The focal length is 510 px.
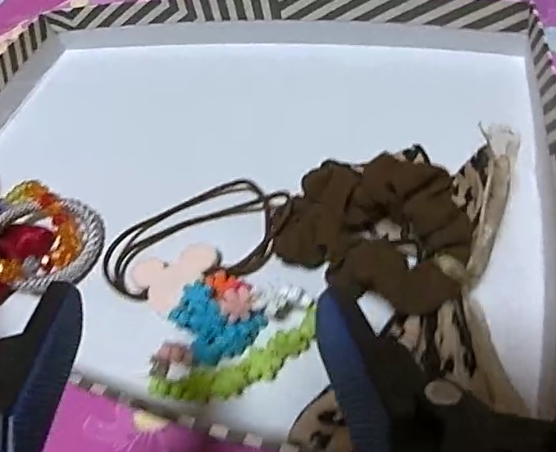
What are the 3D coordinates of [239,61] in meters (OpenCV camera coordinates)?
(-0.021, -0.096, 0.284)

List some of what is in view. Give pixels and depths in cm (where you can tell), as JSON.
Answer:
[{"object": "striped-rim white tray", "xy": [283, 112], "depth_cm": 25.3}, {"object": "silver ring", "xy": [45, 235]}, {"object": "pink mouse-shaped hair tie", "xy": [176, 272]}, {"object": "brown scrunchie", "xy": [381, 235], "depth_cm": 17.3}]

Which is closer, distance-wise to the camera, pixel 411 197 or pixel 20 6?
pixel 411 197

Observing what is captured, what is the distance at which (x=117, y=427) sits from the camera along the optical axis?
17.1cm

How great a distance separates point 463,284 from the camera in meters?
0.16

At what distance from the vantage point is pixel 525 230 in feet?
0.62

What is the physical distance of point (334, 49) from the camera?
27.5 centimetres

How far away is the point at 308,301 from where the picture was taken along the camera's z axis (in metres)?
0.19

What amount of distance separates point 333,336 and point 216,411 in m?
0.08

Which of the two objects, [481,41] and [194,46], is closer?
[481,41]

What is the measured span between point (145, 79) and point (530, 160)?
0.22m

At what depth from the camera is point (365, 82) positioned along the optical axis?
25.6cm

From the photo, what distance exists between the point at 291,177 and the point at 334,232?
2.17 inches

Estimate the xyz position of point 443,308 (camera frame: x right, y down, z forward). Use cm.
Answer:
(5.3, 2.7, 15.4)

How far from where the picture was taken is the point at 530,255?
0.602 feet

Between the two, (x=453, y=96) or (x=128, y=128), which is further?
(x=128, y=128)

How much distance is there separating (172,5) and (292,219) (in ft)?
0.57

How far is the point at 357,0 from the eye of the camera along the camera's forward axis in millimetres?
251
